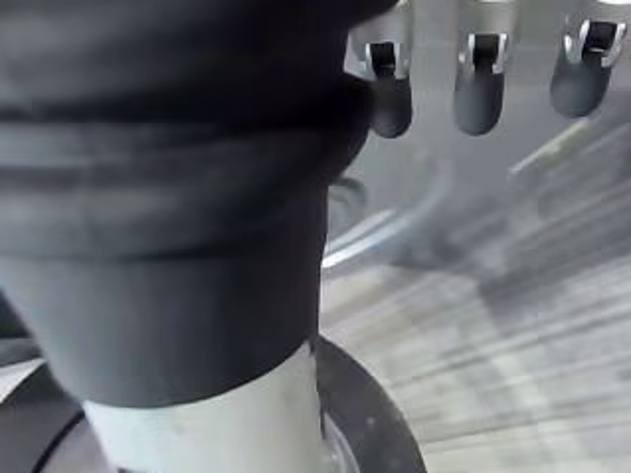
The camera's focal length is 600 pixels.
1. i need the depth for point 268,117
Measure in cm. Answer in a sentence.
Seen from the camera, point 268,117 lies at a depth of 5.4cm.
2. Give the depth of point 499,327 relative to the camera. Measure in cm. Answer in a sentence.
From the look of it, point 499,327 is 81.4cm from the camera.
3. If I drew a straight line from point 268,117 to point 175,250, how long would it be, in cm? Answer in a sentence.
Point 268,117 and point 175,250 are 1.4cm apart.
